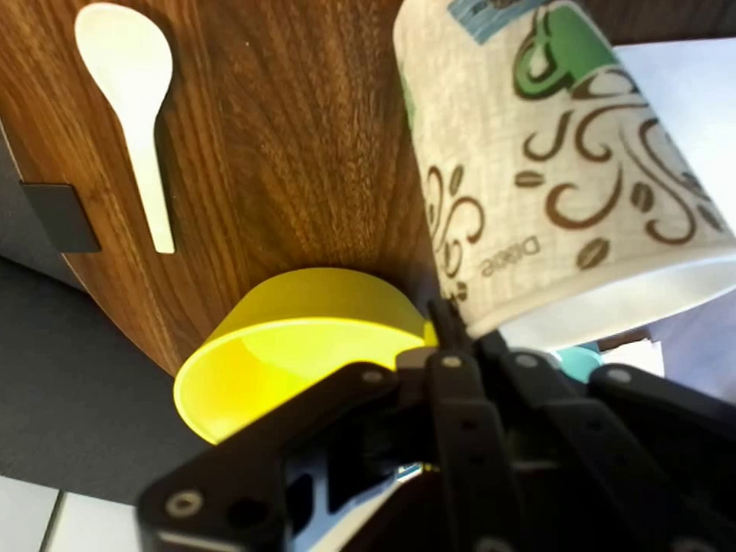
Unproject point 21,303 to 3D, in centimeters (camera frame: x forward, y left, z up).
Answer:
(121.5, 76.1, -6.1)

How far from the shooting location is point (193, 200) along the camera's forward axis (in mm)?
299

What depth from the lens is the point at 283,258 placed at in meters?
0.334

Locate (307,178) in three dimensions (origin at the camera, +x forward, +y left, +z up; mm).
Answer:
(291, 32, 51)

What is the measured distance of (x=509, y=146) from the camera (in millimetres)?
146

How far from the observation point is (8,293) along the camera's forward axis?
1.203 metres

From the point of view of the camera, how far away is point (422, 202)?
0.998 feet

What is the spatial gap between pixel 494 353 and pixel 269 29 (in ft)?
0.560

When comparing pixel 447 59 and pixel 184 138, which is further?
pixel 184 138

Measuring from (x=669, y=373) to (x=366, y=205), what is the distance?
29.4cm

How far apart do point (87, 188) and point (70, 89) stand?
5.8 cm

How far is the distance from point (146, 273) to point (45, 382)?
1072 mm

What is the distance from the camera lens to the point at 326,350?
1.300 ft

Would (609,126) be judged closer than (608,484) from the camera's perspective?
No

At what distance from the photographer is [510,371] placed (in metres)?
0.124

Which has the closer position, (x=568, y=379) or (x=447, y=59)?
(x=568, y=379)

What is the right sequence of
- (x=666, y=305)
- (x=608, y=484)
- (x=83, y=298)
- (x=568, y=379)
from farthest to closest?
1. (x=83, y=298)
2. (x=666, y=305)
3. (x=568, y=379)
4. (x=608, y=484)

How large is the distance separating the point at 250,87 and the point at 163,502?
20.7cm

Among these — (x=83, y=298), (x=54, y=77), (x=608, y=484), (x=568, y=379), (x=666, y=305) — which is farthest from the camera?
(x=83, y=298)

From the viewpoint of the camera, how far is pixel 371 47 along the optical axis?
0.239m

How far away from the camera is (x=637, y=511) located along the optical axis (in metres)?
0.076

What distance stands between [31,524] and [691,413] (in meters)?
1.578

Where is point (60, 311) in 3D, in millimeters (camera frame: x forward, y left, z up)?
(1264, 701, -81)
